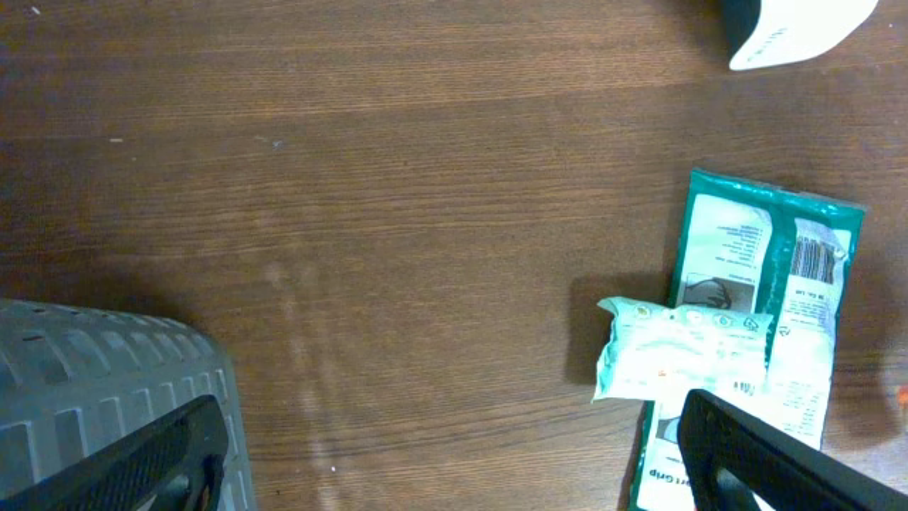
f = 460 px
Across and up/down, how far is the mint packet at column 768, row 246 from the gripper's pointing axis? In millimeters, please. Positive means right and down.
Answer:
[+243, +77]
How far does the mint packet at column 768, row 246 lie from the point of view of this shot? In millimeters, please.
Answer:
355
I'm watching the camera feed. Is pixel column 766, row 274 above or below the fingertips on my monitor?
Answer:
above
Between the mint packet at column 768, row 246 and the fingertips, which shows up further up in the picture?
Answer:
the mint packet at column 768, row 246
